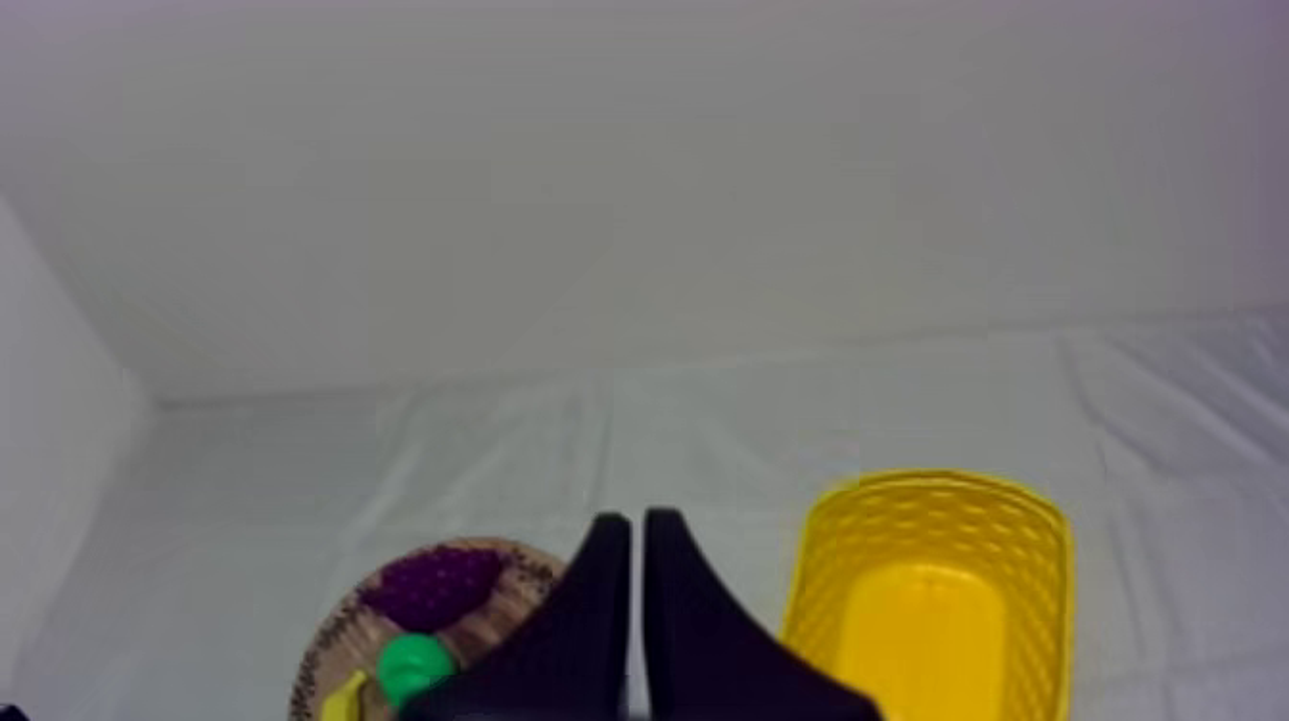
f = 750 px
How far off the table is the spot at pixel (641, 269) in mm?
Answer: It's 106 mm up.
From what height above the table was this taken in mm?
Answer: The camera is at 521 mm.
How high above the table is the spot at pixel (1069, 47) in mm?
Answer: Its height is 280 mm.
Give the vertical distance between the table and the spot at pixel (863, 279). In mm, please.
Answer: It's 70 mm up.
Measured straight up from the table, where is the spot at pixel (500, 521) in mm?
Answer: It's 0 mm up.
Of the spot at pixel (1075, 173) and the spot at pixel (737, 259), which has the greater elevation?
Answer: The spot at pixel (1075, 173) is higher.
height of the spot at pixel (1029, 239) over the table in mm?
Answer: It's 99 mm up.
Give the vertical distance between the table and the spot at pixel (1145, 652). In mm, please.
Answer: It's 0 mm up.
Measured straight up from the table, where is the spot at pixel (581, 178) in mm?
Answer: It's 206 mm up.
